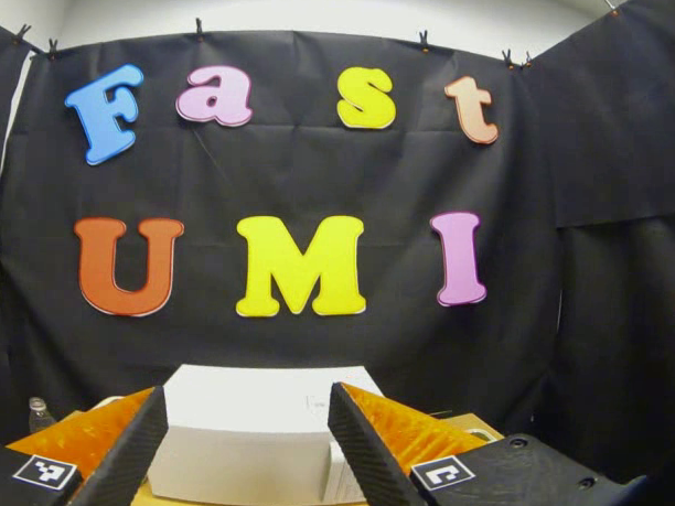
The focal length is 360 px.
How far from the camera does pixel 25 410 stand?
2.068 feet

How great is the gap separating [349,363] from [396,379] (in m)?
0.164

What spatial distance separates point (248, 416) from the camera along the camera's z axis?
474 mm

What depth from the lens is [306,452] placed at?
16.99 inches

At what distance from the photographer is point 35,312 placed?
68.0cm

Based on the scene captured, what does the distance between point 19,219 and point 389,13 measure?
151.6 centimetres

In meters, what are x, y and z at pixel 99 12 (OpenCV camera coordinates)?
(-1.141, -1.452, 1.104)

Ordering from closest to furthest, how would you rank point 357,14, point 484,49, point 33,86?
point 33,86
point 357,14
point 484,49

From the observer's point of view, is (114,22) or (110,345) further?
(114,22)

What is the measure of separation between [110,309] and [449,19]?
1731mm

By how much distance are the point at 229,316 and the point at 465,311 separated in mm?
689

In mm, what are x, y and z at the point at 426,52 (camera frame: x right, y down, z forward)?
(374, -806, 1070)

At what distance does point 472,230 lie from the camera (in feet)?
3.350

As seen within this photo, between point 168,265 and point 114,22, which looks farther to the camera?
point 114,22

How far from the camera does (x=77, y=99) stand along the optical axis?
0.747 m

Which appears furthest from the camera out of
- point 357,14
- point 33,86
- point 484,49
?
point 484,49

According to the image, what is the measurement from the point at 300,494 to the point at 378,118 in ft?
3.513

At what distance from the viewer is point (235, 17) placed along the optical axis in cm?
91.6

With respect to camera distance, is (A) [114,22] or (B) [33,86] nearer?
(B) [33,86]

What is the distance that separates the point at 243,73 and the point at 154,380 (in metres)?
1.034

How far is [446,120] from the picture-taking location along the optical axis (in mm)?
1048

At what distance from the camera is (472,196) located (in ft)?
3.423

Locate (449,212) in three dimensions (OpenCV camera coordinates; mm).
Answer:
(341, -132, 1019)
